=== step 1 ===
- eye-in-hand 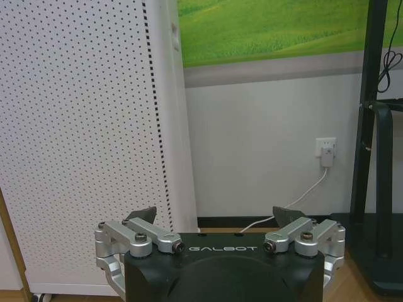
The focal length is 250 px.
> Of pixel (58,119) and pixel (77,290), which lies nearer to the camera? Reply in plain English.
Comparing how far pixel (58,119) and pixel (77,290) are from the camera, the nearer is pixel (58,119).
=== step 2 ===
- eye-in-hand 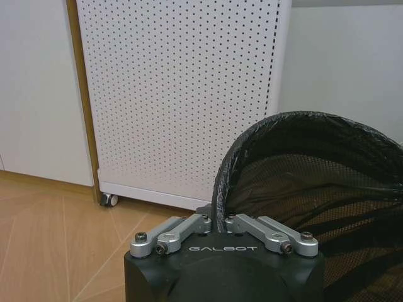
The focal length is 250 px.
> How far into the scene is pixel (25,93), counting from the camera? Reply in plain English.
The camera sees pixel (25,93) at a depth of 78.8 cm.
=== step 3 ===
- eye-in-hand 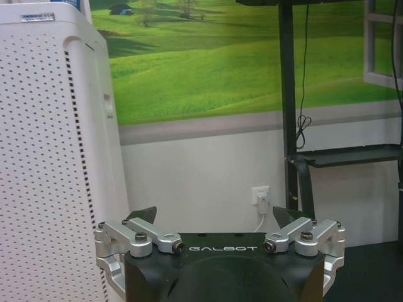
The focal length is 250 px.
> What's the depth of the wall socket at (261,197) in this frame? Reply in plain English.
The camera is separated from the wall socket at (261,197) by 113.7 cm.
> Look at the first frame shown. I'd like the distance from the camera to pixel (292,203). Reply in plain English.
Along the camera's viewing axis, pixel (292,203) is 116.4 cm out.
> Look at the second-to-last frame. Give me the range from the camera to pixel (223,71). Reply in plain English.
Along the camera's viewing axis, pixel (223,71) is 60.5 cm out.
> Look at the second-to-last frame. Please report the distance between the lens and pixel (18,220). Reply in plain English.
The distance between the lens and pixel (18,220) is 79.1 cm.
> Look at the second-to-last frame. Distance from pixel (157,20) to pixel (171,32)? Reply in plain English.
A straight line from pixel (171,32) to pixel (157,20) would be 4.7 cm long.
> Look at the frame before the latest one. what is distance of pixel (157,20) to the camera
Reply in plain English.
Along the camera's viewing axis, pixel (157,20) is 60.6 cm out.
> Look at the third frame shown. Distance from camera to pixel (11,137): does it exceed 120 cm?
No.
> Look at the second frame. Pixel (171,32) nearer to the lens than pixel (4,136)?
Yes.
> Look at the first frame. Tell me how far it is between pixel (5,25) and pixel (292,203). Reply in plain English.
The Euclidean distance from pixel (5,25) to pixel (292,203) measures 119.5 cm.
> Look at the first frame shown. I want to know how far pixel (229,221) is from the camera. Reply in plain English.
The range from the camera to pixel (229,221) is 122.2 cm.
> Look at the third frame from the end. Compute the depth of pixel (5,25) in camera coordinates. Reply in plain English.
Pixel (5,25) sits 60.2 cm from the camera.
